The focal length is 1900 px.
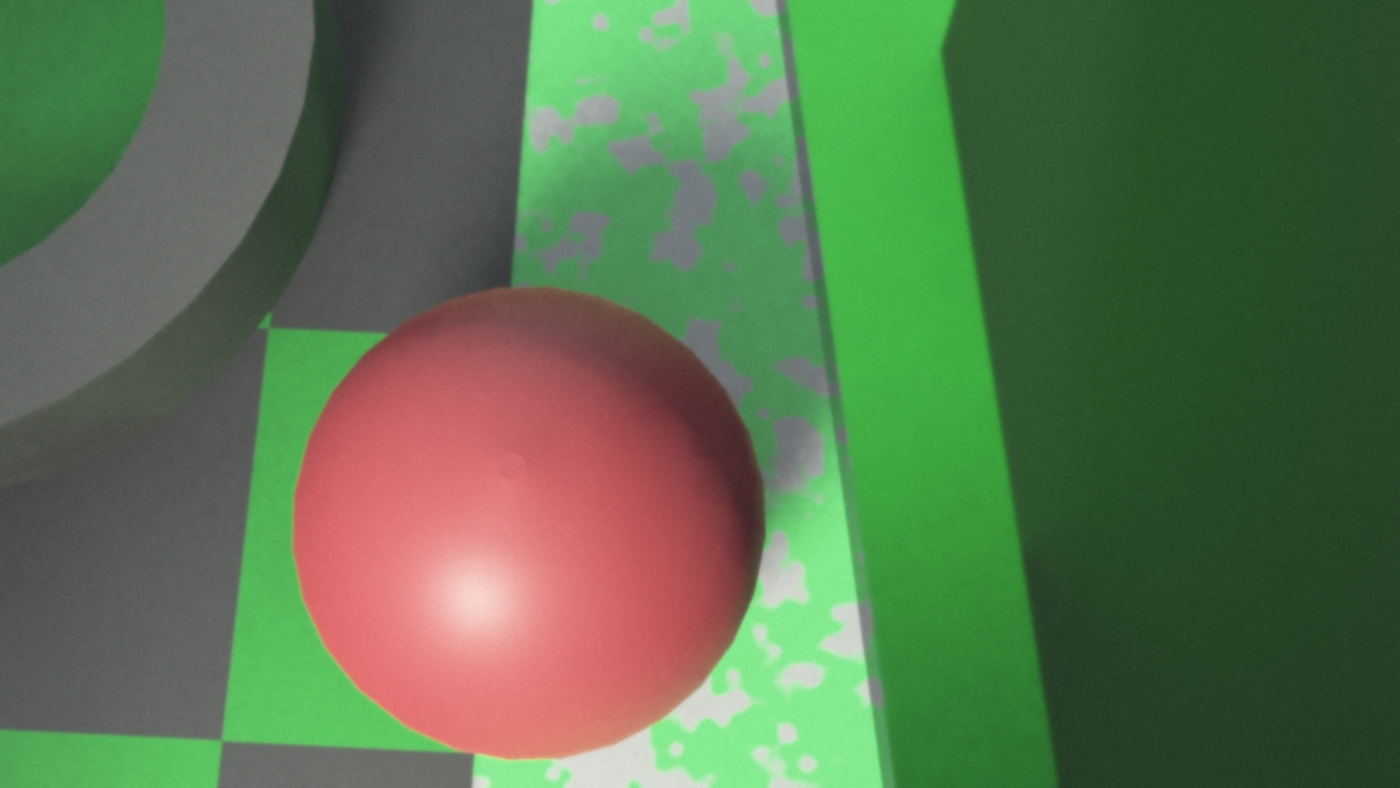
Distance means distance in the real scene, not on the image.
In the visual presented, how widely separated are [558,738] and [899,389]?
32.63 inches

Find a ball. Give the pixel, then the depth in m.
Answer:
(529, 523), 0.202 m

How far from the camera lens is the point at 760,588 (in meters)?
0.257

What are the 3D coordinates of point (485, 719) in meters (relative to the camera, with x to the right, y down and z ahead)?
(-0.024, 0.036, 0.211)

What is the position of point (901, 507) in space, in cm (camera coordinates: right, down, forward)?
(10.8, 6.1, 101.5)

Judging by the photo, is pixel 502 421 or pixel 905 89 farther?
pixel 905 89

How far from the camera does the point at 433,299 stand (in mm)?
268

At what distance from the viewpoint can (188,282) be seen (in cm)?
24.3

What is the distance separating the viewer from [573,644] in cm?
20.5

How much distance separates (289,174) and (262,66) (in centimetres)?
1.5

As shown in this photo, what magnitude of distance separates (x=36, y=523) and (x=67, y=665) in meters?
0.020

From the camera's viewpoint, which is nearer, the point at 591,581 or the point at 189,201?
the point at 591,581

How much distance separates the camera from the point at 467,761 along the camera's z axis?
250 mm

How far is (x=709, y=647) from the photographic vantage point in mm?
218

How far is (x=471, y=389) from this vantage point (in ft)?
0.679

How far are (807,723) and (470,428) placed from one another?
7.4 centimetres

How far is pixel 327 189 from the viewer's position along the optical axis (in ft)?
0.887

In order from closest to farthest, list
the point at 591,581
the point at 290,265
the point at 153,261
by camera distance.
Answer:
the point at 591,581
the point at 153,261
the point at 290,265
